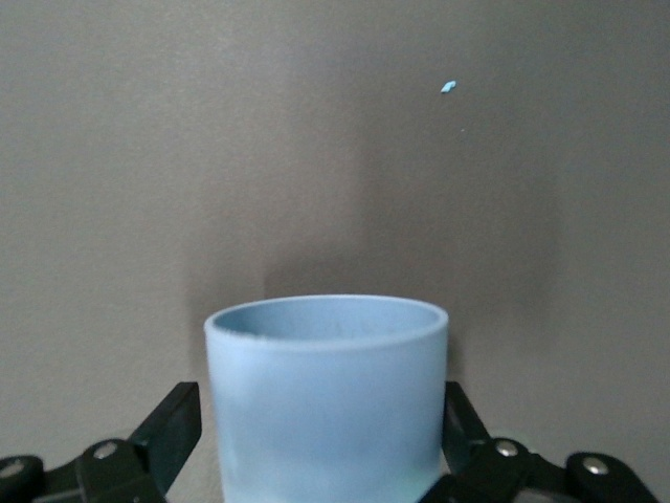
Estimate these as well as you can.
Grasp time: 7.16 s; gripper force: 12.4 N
Operator: How far apart are point (92, 240) and point (296, 321) in real space, point to point? I need it in meters.
Robot: approximately 0.097 meters
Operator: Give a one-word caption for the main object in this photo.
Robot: Cup
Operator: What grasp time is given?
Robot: The grasp time given is 7.16 s.
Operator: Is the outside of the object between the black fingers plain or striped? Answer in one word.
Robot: Plain
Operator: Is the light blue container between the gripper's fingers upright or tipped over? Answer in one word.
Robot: Upright
